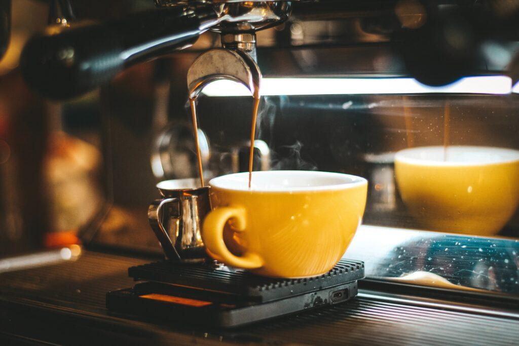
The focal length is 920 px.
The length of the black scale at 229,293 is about 0.156 m.
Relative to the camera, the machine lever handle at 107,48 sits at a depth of 0.487 m.
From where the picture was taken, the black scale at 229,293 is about 0.564 m away.
